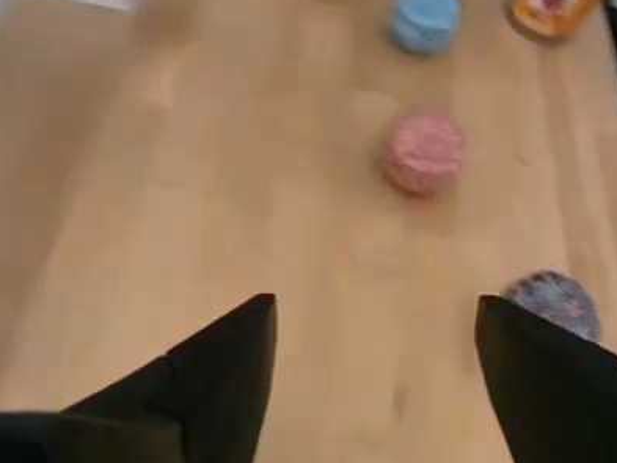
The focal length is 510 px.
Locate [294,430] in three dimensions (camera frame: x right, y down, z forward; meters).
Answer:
(-0.008, 0.122, 0.311)

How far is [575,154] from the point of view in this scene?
1.484 ft

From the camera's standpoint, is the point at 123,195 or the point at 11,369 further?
the point at 123,195

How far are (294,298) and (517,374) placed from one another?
26.8cm

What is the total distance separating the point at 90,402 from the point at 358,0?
0.505 meters

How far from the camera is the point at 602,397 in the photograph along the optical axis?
63mm

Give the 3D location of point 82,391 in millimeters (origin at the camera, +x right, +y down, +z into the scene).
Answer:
(-132, 94, 302)

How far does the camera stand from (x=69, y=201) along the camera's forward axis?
13.92 inches

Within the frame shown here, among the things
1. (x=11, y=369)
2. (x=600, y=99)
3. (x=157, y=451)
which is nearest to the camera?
(x=157, y=451)

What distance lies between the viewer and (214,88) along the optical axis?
1.369 feet

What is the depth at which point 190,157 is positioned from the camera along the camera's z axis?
0.385m

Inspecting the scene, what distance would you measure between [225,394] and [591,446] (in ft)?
0.164

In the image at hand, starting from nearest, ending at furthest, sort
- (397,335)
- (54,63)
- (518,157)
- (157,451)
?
(157,451) < (397,335) < (54,63) < (518,157)

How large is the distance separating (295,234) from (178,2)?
24.7cm

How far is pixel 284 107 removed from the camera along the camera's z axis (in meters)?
0.421

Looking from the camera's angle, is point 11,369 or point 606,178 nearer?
point 11,369

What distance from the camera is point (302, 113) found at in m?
0.421

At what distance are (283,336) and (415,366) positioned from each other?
0.091 m

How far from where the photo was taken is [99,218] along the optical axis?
0.351 m

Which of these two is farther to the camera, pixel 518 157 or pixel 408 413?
pixel 518 157

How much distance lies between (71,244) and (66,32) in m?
0.192

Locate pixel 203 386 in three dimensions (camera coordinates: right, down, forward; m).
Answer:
(-0.014, 0.020, 0.066)

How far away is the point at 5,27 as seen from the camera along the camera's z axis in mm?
410
